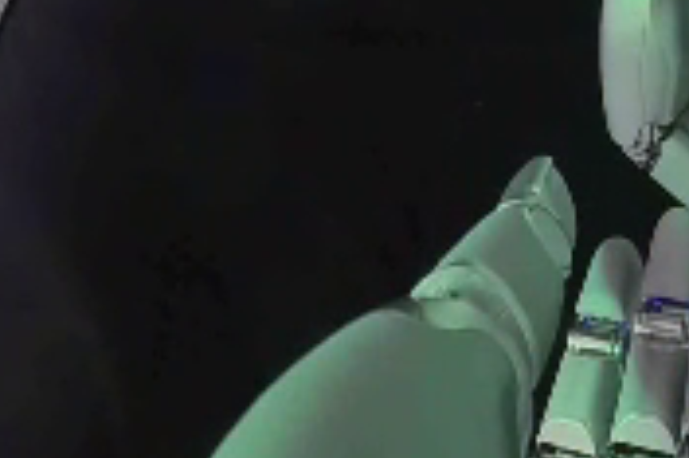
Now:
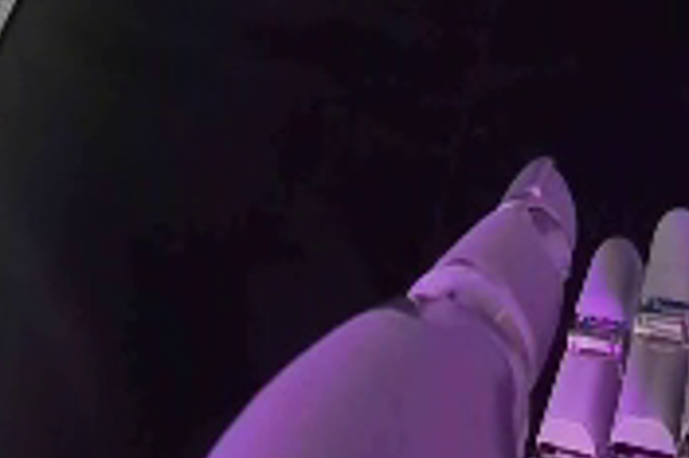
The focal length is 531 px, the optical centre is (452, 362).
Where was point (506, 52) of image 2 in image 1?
[503, 29]
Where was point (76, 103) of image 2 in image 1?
[75, 89]
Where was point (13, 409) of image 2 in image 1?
[16, 393]
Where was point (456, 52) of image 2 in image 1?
[452, 30]
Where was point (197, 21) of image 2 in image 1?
[195, 5]
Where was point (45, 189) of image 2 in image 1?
[44, 175]
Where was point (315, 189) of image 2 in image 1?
[314, 167]
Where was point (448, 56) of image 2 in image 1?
[444, 34]
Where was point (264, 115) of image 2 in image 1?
[262, 95]
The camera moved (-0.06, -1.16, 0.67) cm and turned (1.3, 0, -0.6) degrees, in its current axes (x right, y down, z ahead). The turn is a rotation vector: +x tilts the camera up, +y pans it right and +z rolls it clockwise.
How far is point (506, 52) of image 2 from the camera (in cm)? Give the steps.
Same point in image 1: (503, 29)
Lens distortion: too large to triangulate
Depth ≈ 65.1 cm
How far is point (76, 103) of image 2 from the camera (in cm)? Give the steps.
Same point in image 1: (75, 89)
Lens distortion: too large to triangulate
Depth ≈ 80.1 cm
